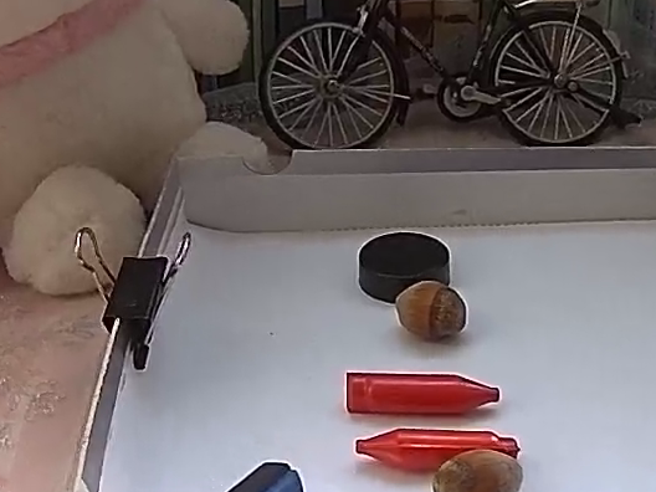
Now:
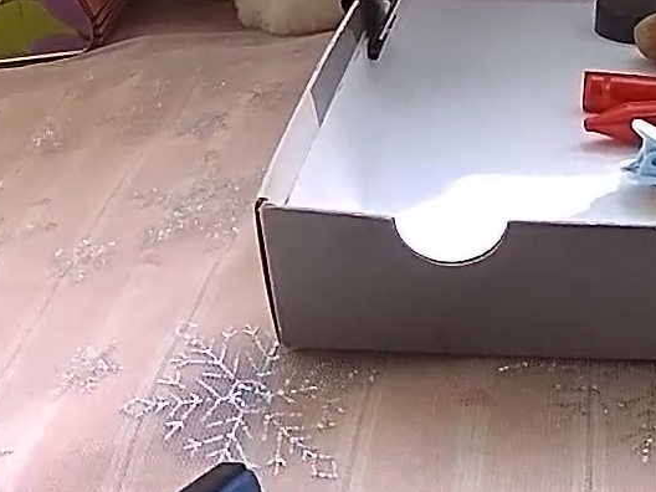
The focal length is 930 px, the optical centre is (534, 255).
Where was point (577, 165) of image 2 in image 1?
[347, 488]
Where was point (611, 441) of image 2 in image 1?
out of view
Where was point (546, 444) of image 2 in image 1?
out of view
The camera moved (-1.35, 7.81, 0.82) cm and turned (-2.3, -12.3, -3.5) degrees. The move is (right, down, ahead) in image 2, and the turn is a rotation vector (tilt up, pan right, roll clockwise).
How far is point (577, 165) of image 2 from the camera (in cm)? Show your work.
Same point in image 1: (347, 488)
Lens distortion: too large to triangulate
Depth ≈ 25.0 cm
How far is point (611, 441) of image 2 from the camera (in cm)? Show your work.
Same point in image 1: out of view, so can't triangulate
Depth ≈ 17.4 cm
